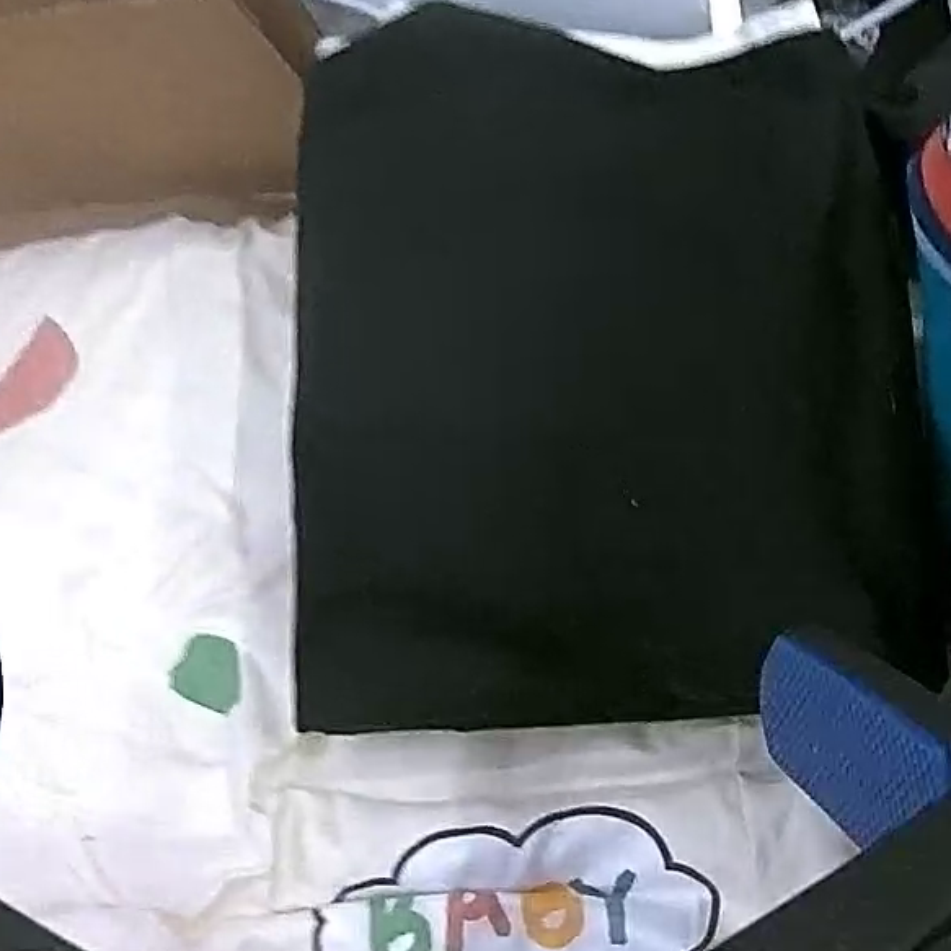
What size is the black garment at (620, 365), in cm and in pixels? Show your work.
True span ≈ 26.8 cm
Edge pixels: (299, 370), (912, 361)
Apparent span = √((912 - 299)² + (370 - 361)²) = 613 px
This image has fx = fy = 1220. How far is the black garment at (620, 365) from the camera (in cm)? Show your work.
Distance from the camera = focal length · true span / apparent span = 1220 · 26.8 / 613 = 53.3 cm
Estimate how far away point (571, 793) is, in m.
0.517
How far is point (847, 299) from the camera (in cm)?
48.8
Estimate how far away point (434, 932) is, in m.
0.502
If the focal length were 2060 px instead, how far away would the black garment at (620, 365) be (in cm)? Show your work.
Distance from the camera = focal length · true span / apparent span = 2060 · 26.8 / 613 = 90.1 cm
